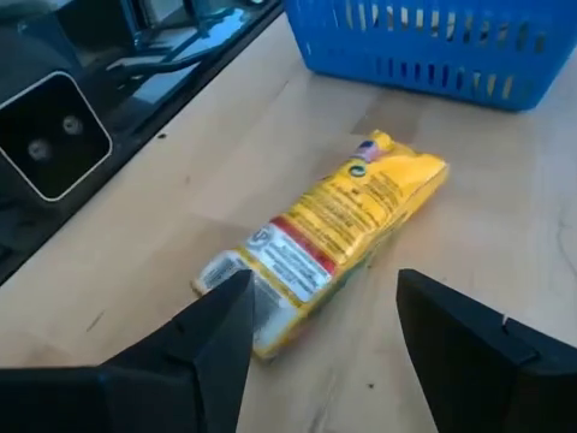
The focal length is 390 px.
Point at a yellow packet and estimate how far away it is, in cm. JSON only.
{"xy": [319, 235], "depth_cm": 12.7}
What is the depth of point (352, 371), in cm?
11.9
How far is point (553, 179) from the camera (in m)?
0.16
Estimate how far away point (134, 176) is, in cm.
19.9
